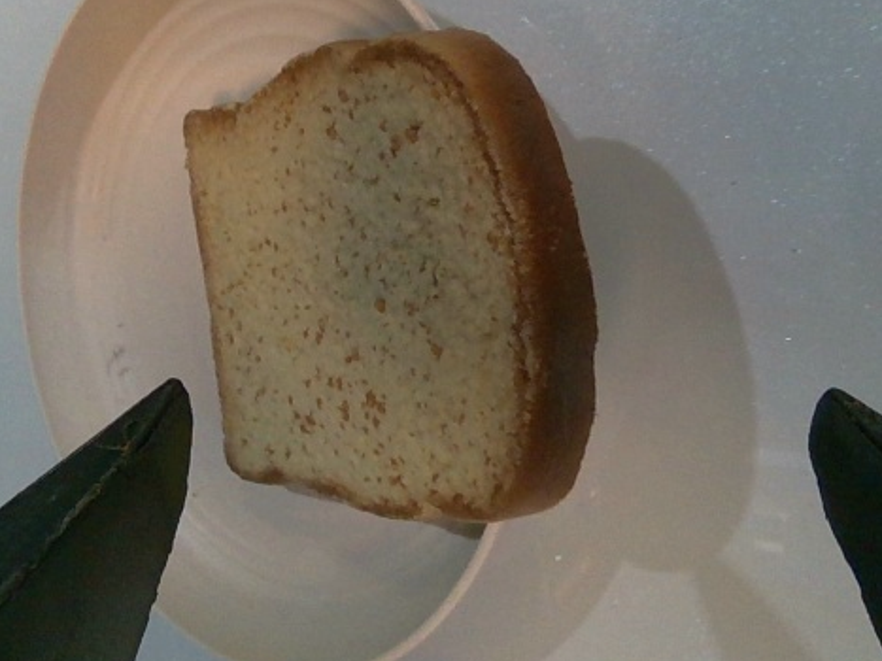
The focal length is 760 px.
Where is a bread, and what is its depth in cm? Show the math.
Position in the image: (393, 252)
Opposite edges: (365, 42), (428, 518)
Span in the image = sqrt((428 - 365)^2 + (518 - 42)^2) = 480 px
Real span ≈ 9.9 cm
Distance from the camera = focal length * real span / span in the image = 760 * 9.9 / 480 = 15.7 cm
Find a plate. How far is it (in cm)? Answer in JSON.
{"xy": [301, 588], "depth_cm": 23.1}
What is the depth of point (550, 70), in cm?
18.9
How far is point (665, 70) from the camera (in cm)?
17.3
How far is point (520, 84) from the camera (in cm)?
14.1
